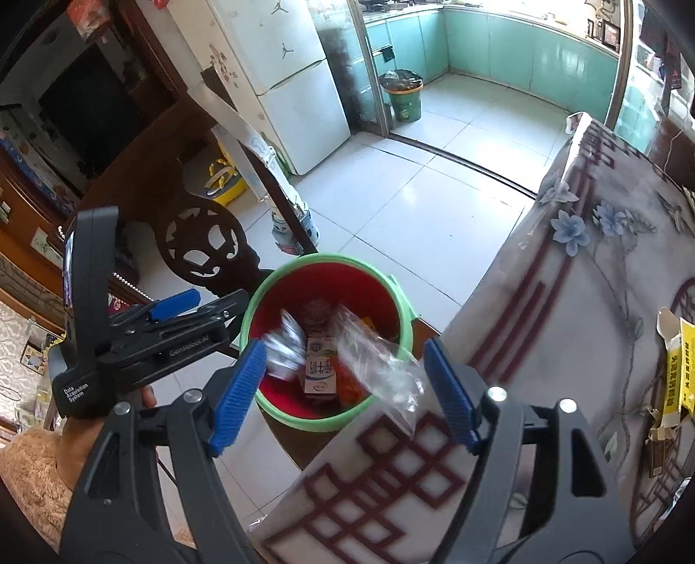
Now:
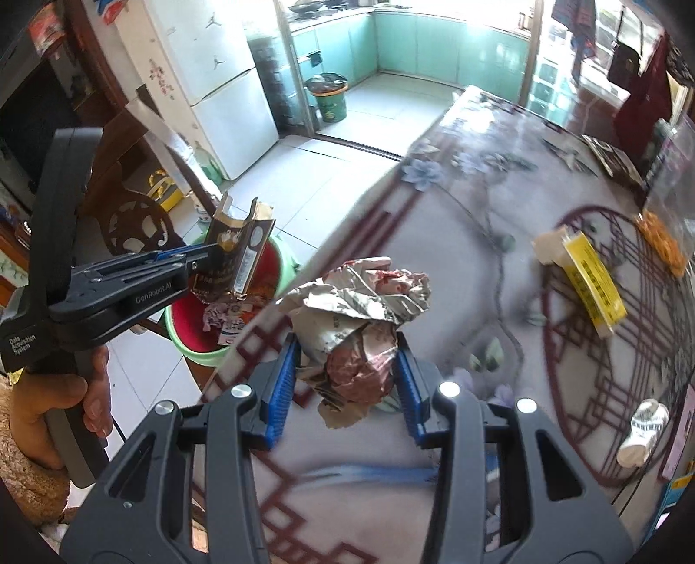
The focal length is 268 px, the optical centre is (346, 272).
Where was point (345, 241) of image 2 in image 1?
[502, 317]
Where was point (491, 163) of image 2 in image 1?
[624, 223]
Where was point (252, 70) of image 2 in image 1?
[323, 61]
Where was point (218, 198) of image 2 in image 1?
[301, 208]
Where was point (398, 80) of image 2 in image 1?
[471, 82]
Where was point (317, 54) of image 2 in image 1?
[389, 49]
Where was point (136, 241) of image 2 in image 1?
[199, 253]
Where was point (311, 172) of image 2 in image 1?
[387, 175]
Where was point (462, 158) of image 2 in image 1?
[601, 213]
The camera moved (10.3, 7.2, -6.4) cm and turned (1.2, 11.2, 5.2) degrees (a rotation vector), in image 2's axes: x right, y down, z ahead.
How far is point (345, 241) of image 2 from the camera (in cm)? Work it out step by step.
Same point in image 1: (502, 317)
Lens distortion: too large to triangulate
Depth by eye ≈ 30.2 cm
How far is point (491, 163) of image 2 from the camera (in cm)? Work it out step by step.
Same point in image 1: (624, 223)
Lens distortion: too large to triangulate
Depth by eye ≈ 34.1 cm
